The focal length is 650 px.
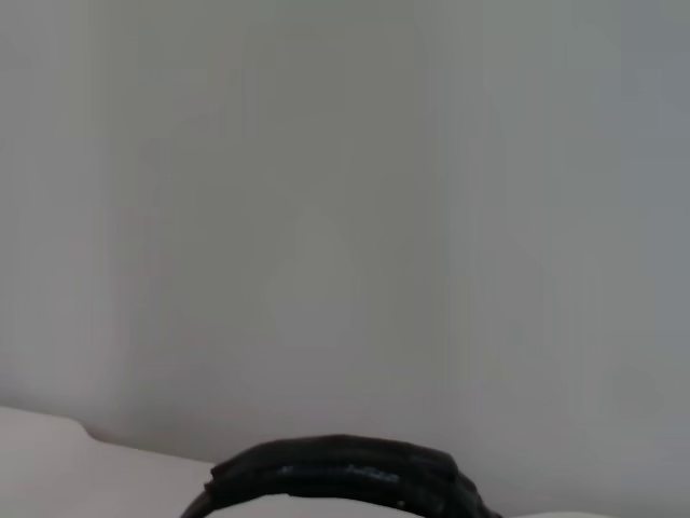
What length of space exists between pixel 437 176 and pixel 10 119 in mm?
351

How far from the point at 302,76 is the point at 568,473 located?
300 millimetres

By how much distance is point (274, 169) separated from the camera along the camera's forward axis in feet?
1.447

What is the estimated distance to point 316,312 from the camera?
45.1cm

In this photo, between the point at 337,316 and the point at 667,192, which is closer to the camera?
the point at 667,192

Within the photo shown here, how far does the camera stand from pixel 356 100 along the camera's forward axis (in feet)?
1.338

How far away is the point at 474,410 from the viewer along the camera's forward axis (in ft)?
1.383

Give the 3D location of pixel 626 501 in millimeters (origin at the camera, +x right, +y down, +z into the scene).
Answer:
(166, 145, 398)

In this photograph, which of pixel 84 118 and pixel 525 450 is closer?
pixel 525 450

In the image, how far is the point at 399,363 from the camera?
435mm

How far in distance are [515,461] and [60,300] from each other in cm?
38.0

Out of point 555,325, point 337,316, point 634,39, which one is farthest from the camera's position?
point 337,316

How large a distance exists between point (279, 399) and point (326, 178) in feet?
0.549

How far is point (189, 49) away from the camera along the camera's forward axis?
44.7 centimetres

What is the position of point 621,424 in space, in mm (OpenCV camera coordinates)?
(159, 97, 390)

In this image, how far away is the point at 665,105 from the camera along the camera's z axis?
342 millimetres

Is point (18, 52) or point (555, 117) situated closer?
point (555, 117)

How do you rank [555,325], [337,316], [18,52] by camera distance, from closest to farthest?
[555,325]
[337,316]
[18,52]

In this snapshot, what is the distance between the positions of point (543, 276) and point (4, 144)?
43.0cm

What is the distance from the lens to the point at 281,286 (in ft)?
1.503

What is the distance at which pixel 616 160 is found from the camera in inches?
14.06

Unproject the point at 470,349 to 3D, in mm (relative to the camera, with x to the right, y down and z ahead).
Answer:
(75, 56, 414)

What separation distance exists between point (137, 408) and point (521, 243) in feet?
1.109
